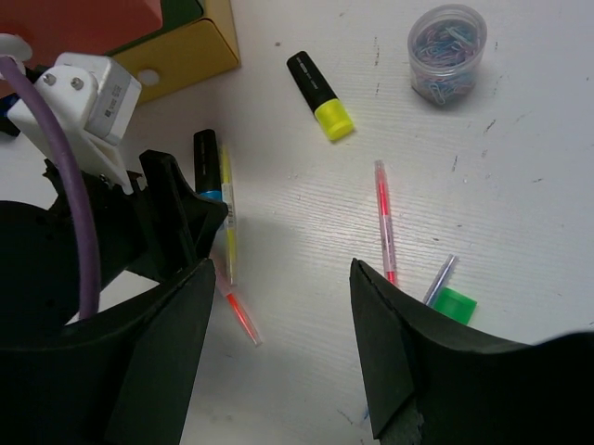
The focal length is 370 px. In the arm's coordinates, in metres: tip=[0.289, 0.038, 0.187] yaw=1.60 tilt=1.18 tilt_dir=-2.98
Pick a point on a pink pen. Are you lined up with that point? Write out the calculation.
Pink pen: at (386, 232)
Where the gripper would land, going straight down: (348, 301)
Offset right in the picture ≈ 0.035 m
Offset up in the picture ≈ 0.058 m
Picture right, in the arm's axes = (cos(yaw), sin(yaw)) = (cos(1.60), sin(1.60)) = (-0.029, 1.000)
Picture up, in the arm's axes = (-sin(yaw), cos(yaw)) = (-1.000, -0.029)
Move = offset right × picture right + offset up × picture up = 0.035 × (-0.029, 1.000) + 0.058 × (-1.000, -0.029) = (-0.059, 0.033) m
New position = tip + move = (0.289, 0.038) + (-0.059, 0.033) = (0.230, 0.071) m
Length of the move = √((-0.059)² + 0.033²) = 0.068 m
Lined up (within 0.02 m)? 0.068 ≥ 0.02, so no
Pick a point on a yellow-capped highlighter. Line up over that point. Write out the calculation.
Yellow-capped highlighter: at (325, 104)
Where the gripper would land, going straight down: (348, 301)
Offset right in the picture ≈ -0.014 m
Offset up in the picture ≈ 0.181 m
Picture right, in the arm's axes = (cos(yaw), sin(yaw)) = (cos(1.60), sin(1.60)) = (-0.029, 1.000)
Picture up, in the arm's axes = (-sin(yaw), cos(yaw)) = (-1.000, -0.029)
Move = offset right × picture right + offset up × picture up = -0.014 × (-0.029, 1.000) + 0.181 × (-1.000, -0.029) = (-0.181, -0.019) m
New position = tip + move = (0.289, 0.038) + (-0.181, -0.019) = (0.108, 0.019) m
Length of the move = √((-0.181)² + (-0.019)²) = 0.182 m
Lined up before moving (within 0.02 m)? 0.182 ≥ 0.02, so no
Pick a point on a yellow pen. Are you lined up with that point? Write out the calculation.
Yellow pen: at (225, 164)
Where the gripper would land, going straight down: (348, 301)
Offset right in the picture ≈ -0.121 m
Offset up in the picture ≈ 0.140 m
Picture right, in the arm's axes = (cos(yaw), sin(yaw)) = (cos(1.60), sin(1.60)) = (-0.029, 1.000)
Picture up, in the arm's axes = (-sin(yaw), cos(yaw)) = (-1.000, -0.029)
Move = offset right × picture right + offset up × picture up = -0.121 × (-0.029, 1.000) + 0.140 × (-1.000, -0.029) = (-0.136, -0.125) m
New position = tip + move = (0.289, 0.038) + (-0.136, -0.125) = (0.153, -0.087) m
Length of the move = √((-0.136)² + (-0.125)²) = 0.185 m
Lined up (within 0.02 m)? 0.185 ≥ 0.02, so no
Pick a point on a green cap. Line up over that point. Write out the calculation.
Green cap: at (457, 306)
Where the gripper would land, going straight down: (348, 301)
Offset right in the picture ≈ 0.084 m
Offset up in the picture ≈ -0.005 m
Picture right, in the arm's axes = (cos(yaw), sin(yaw)) = (cos(1.60), sin(1.60)) = (-0.029, 1.000)
Picture up, in the arm's axes = (-sin(yaw), cos(yaw)) = (-1.000, -0.029)
Move = offset right × picture right + offset up × picture up = 0.084 × (-0.029, 1.000) + (-0.005) × (-1.000, -0.029) = (0.003, 0.084) m
New position = tip + move = (0.289, 0.038) + (0.003, 0.084) = (0.292, 0.122) m
Length of the move = √(0.003² + 0.084²) = 0.084 m
Lined up before moving (within 0.02 m)? 0.084 ≥ 0.02, so no
